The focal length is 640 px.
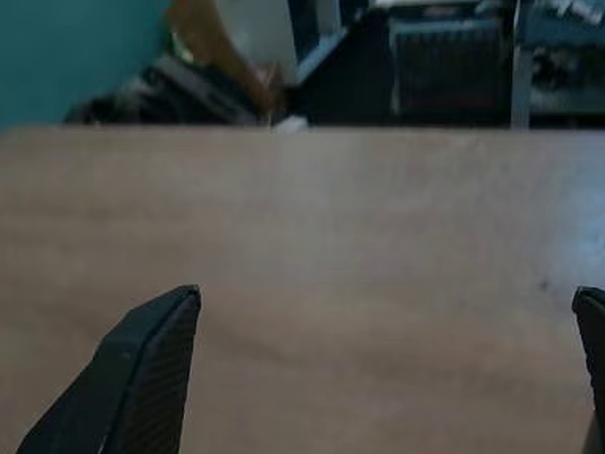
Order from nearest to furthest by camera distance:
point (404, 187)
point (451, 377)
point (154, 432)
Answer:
point (154, 432) < point (451, 377) < point (404, 187)

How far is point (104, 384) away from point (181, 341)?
21 millimetres

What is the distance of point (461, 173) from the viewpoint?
388mm

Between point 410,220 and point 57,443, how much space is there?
0.294m

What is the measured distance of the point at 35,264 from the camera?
14.65 inches

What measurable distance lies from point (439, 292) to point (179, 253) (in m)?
0.147

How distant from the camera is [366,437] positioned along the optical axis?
0.233 meters

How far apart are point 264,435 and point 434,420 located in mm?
64

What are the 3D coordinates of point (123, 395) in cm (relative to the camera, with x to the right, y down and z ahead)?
(-2.1, 2.0, 7.7)

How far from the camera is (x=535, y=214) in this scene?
0.339 m

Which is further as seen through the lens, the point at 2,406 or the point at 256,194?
the point at 256,194

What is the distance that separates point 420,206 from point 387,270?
0.062 metres

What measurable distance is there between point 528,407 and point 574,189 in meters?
0.166

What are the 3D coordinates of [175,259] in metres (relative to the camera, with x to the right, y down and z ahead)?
(-0.070, 0.018, 0.355)

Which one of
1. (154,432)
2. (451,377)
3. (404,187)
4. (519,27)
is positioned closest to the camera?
(154,432)

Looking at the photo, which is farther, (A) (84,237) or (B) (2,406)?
(A) (84,237)

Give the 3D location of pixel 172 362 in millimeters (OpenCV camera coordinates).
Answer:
(-19, 19, 92)

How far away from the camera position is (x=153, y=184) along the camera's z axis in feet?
1.432

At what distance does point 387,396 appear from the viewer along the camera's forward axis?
0.813ft

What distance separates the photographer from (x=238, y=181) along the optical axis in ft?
1.386

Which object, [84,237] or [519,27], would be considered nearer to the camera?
[84,237]

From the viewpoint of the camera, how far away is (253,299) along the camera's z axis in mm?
313

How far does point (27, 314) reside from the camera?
0.331 meters
